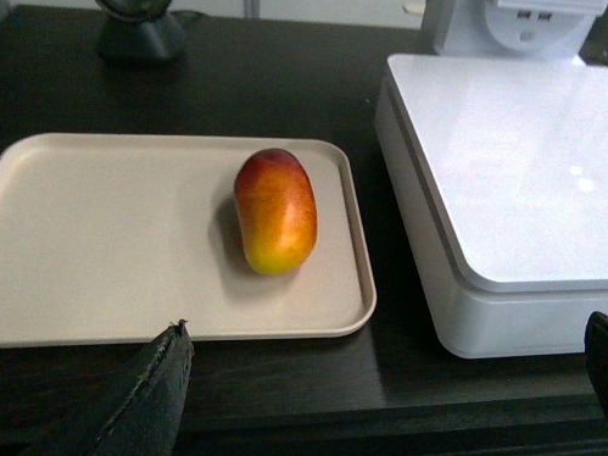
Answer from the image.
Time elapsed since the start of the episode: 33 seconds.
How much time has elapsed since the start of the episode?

The elapsed time is 33 seconds.

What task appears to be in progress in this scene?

Possibly weighing produce

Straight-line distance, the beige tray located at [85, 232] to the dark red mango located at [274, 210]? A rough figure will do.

16 cm

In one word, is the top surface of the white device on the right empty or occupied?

Empty

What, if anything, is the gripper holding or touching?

The gripper does not appear to be holding or touching anything.

